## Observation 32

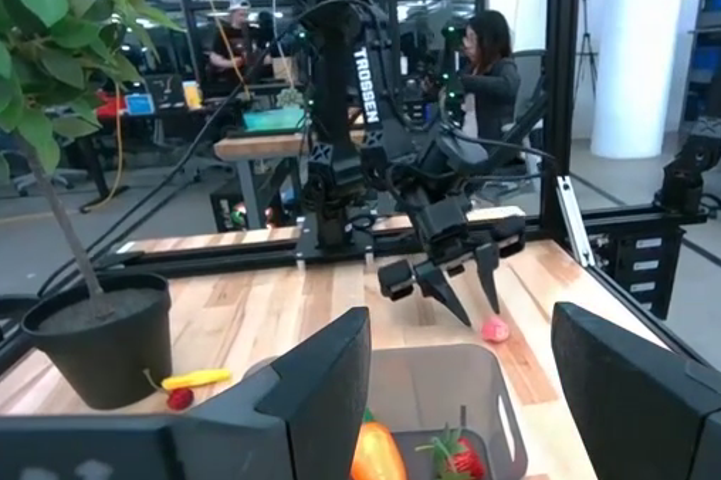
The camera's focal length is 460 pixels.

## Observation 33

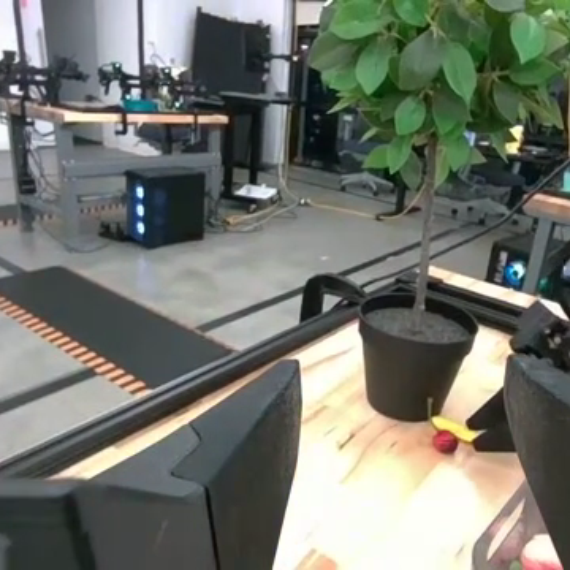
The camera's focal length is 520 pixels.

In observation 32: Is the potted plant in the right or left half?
left
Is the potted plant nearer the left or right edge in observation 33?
right
